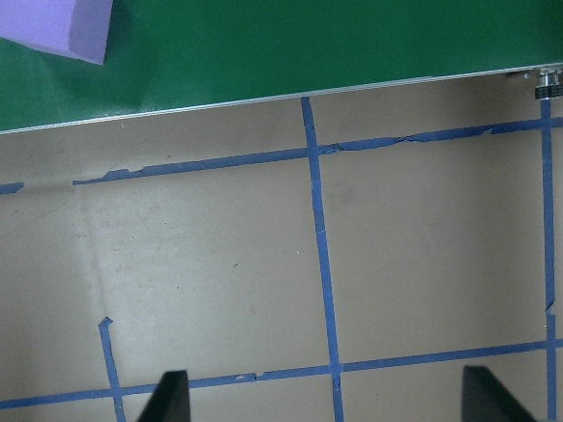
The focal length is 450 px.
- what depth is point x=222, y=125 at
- 458 millimetres
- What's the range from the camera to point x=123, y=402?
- 507 millimetres
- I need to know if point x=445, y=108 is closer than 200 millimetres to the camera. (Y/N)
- N
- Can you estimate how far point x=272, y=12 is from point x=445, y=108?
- 201 millimetres
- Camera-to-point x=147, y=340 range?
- 494 millimetres
